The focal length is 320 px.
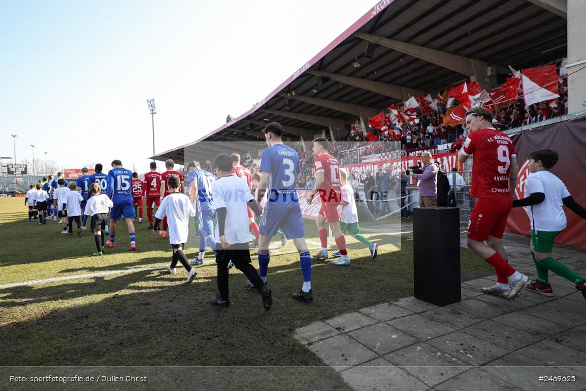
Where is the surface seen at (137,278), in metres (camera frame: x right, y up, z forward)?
(-2.45, -1.31, 5.09)

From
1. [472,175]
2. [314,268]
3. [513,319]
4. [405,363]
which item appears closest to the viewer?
[405,363]

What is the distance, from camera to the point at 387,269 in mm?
5309

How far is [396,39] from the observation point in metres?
13.7

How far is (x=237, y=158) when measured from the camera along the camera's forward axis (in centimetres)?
623

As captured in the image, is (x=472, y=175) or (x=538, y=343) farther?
(x=472, y=175)

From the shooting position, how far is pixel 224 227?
3682 mm

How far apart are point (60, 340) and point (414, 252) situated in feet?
12.6

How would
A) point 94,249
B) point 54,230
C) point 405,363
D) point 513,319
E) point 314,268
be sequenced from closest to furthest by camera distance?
point 405,363
point 513,319
point 314,268
point 94,249
point 54,230

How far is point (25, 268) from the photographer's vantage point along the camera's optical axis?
19.6ft

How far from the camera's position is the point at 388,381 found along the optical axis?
2289 mm

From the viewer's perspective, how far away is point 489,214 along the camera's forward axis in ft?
12.3

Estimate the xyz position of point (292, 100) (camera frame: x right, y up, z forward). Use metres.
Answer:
(-0.07, 6.72, 22.84)

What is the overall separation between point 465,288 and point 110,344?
4217 mm

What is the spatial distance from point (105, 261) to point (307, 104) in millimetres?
19588

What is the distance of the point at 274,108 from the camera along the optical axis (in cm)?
2488

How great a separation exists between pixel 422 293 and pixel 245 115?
928 inches

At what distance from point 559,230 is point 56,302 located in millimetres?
6234

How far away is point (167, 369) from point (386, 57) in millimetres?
16375

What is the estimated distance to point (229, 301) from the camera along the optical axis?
3.90m

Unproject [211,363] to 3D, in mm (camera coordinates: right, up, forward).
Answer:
(-643, -1335, 2555)

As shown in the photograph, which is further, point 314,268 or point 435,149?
point 435,149

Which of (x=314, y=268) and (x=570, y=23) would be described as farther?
(x=570, y=23)
